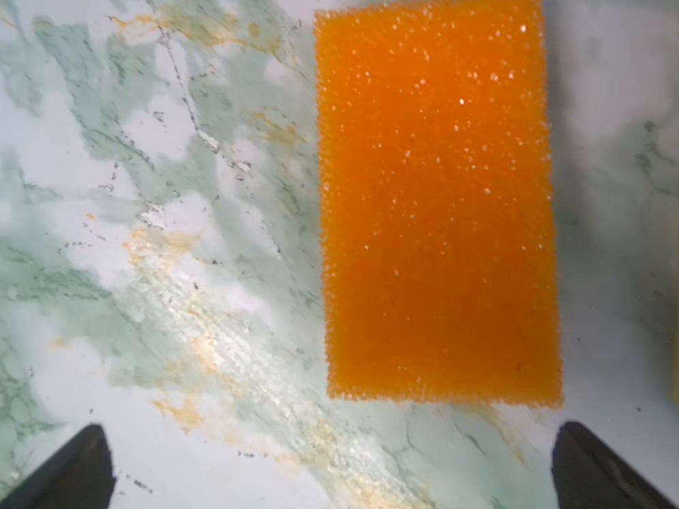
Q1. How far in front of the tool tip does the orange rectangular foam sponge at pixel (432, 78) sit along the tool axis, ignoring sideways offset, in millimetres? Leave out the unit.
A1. 81

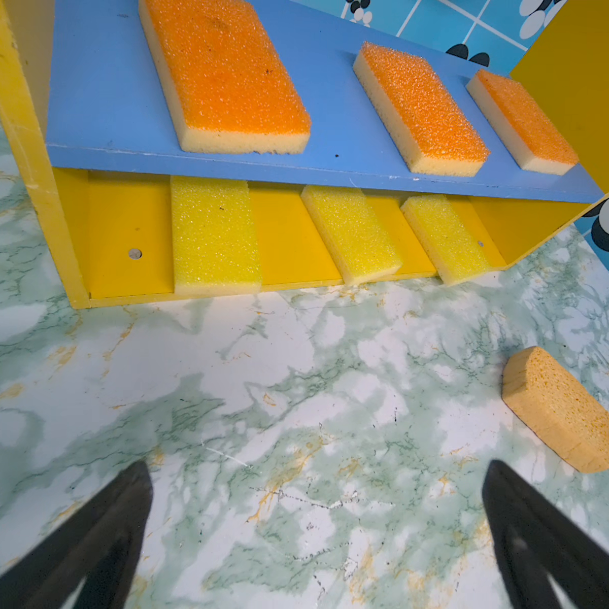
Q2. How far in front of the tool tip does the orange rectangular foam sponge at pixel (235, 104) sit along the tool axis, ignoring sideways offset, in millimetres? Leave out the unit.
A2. 138

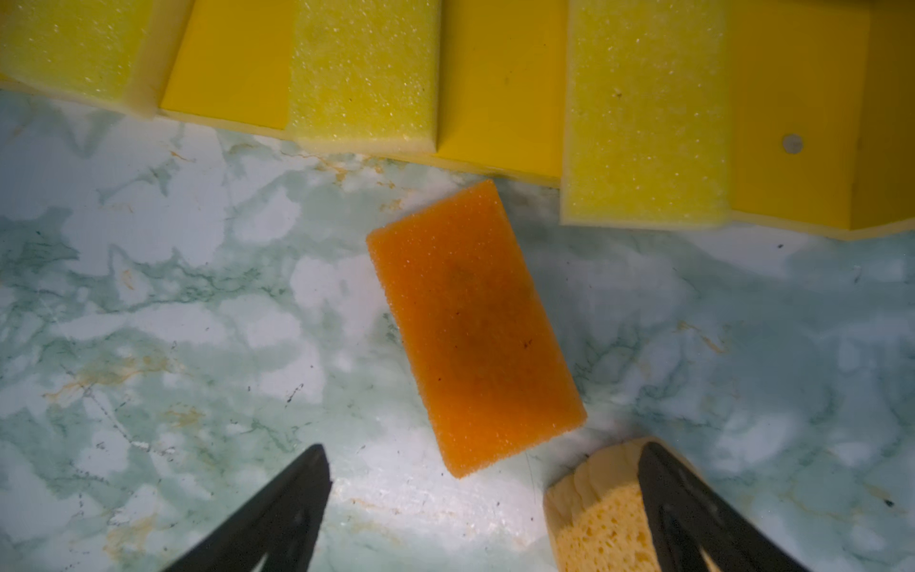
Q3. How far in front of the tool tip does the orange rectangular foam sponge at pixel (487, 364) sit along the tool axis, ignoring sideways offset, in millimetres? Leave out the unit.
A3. 58

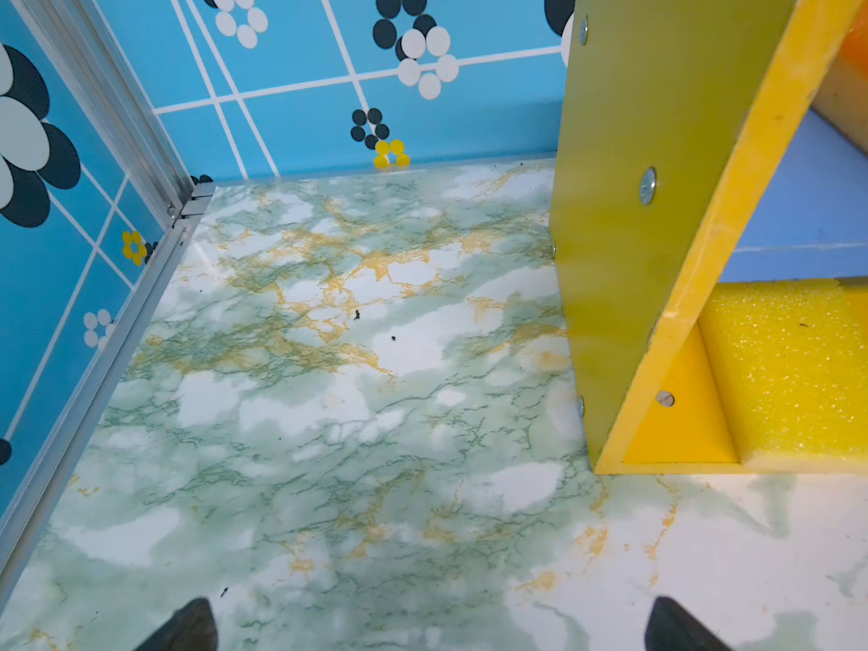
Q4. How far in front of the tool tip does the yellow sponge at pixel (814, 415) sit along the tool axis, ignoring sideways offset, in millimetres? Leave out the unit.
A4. 118

